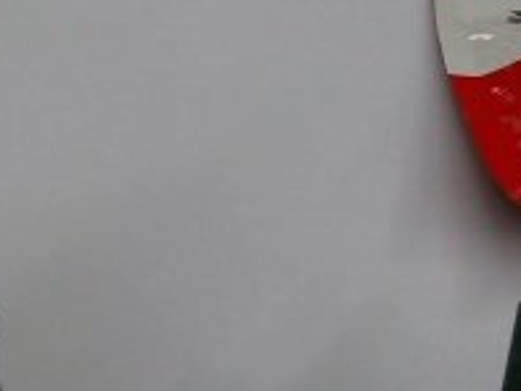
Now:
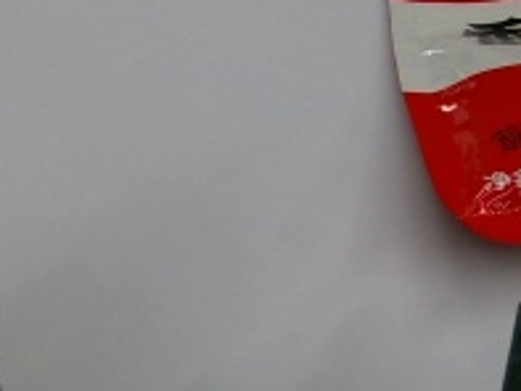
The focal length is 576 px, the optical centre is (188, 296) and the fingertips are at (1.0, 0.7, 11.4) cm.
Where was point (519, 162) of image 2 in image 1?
out of view
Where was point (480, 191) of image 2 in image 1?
out of view
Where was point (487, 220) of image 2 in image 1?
out of view
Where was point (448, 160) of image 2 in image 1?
[498, 141]
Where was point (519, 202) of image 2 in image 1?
out of view
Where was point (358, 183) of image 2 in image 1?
[401, 164]
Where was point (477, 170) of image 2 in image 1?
out of view
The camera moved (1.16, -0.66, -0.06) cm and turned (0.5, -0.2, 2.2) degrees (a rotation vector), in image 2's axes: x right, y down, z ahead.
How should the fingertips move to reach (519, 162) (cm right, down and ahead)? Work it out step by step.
Match in image 1: out of view, so can't triangulate
Depth by eye ≈ 13.7 cm
Right of the camera = (x - centre x) × depth / focal length = (519 - 188) × 13.7 / 576 = 7.9 cm
Down from the camera = (y - centre y) × depth / focal length = (162 - 296) × 13.7 / 576 = -3.2 cm
From the fingertips = (right, down, depth) - fingertips = (7.9, -3.2, 13.7) - (1.0, 0.7, 11.4) = (6.9, -3.9, 2.3) cm
Between the fingers? no
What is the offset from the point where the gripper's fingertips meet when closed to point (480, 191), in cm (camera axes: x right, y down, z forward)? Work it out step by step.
Match in image 1: out of view, so can't triangulate
Depth by eye ≈ 13.6 cm
Right of the camera = (x - centre x) × depth / focal length = (480 - 188) × 13.6 / 576 = 6.9 cm
Down from the camera = (y - centre y) × depth / focal length = (191 - 296) × 13.6 / 576 = -2.5 cm
From the fingertips = (right, down, depth) - fingertips = (6.9, -2.5, 13.6) - (1.0, 0.7, 11.4) = (5.9, -3.2, 2.2) cm
Between the fingers? no
